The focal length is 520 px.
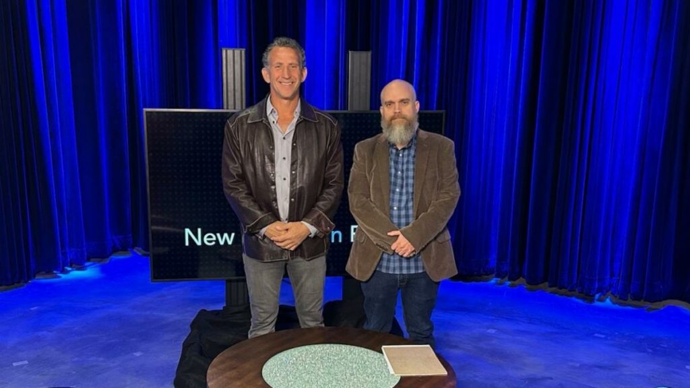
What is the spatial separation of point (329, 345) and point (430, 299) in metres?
0.63

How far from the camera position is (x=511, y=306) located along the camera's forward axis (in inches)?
138

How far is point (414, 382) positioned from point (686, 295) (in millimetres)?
2736

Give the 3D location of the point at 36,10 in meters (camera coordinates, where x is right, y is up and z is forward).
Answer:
(-2.18, 1.30, 3.69)

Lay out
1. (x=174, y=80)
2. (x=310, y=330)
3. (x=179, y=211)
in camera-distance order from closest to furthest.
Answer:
(x=310, y=330), (x=179, y=211), (x=174, y=80)

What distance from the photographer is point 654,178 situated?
3.34m

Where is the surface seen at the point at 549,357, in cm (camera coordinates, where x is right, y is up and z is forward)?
(108, -86, 276)

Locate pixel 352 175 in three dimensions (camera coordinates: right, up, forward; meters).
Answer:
(0.03, 0.08, 2.24)

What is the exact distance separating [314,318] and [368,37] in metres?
2.46

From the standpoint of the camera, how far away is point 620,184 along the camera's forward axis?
347cm

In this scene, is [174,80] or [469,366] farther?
[174,80]

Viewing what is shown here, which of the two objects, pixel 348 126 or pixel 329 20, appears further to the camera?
pixel 329 20

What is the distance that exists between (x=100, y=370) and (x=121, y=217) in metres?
2.10

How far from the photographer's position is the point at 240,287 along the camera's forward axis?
3.09 m

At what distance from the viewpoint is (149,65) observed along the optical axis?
168 inches

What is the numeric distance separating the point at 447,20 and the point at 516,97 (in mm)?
762

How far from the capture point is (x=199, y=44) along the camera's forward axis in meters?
4.26

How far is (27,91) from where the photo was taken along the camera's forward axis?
3609 mm

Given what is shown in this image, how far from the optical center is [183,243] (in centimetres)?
284

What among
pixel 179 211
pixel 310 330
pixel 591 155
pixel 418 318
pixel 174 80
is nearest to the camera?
pixel 310 330

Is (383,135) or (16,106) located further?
(16,106)

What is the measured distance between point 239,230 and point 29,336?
1295 mm

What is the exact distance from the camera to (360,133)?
293cm
